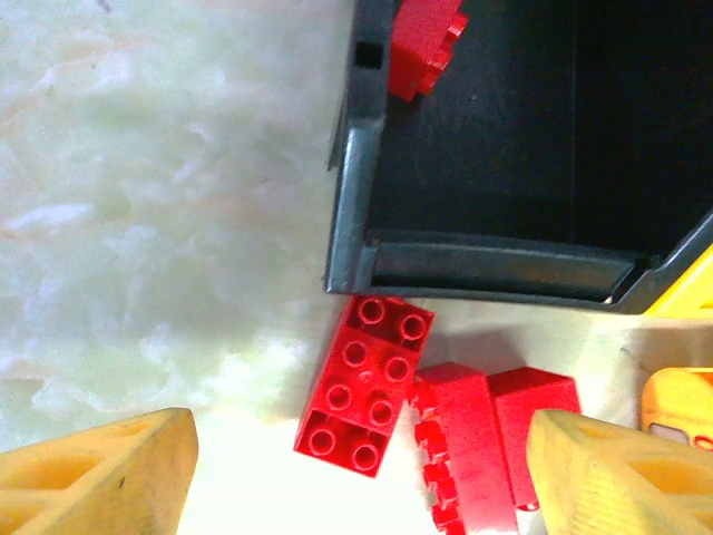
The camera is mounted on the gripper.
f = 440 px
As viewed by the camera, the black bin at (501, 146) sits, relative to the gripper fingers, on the right.
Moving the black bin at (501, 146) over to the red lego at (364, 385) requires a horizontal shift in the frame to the left.
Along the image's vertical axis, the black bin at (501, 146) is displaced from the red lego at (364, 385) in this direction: up.
